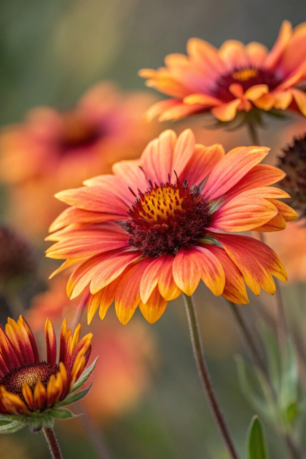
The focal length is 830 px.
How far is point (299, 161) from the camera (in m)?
0.278
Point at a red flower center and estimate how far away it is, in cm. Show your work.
Pixel: (166, 218)
Edge pixels: (130, 235), (206, 199)
Apparent size = √((206 − 130)² + (235 − 199)²) = 84 px
Physical size ≈ 2.6 cm
Distance from the camera = focal length × physical size ÷ apparent size = 830 × 2.6 ÷ 84 = 25.7 cm
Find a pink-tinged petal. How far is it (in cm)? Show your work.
Pixel: (87, 245)
Edge pixels: (45, 252), (127, 237)
Apparent size = √((127 − 45)² + (252 − 237)²) = 83 px
Physical size ≈ 2.4 cm
Distance from the camera = focal length × physical size ÷ apparent size = 830 × 2.4 ÷ 83 = 24.0 cm
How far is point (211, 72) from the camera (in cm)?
34.0
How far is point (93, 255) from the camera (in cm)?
24.7
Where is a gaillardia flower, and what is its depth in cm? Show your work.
Pixel: (171, 227)
Edge pixels: (49, 256), (287, 195)
Apparent size = √((287 − 49)² + (256 − 195)²) = 246 px
Physical size ≈ 7.4 cm
Distance from the camera = focal length × physical size ÷ apparent size = 830 × 7.4 ÷ 246 = 25.0 cm
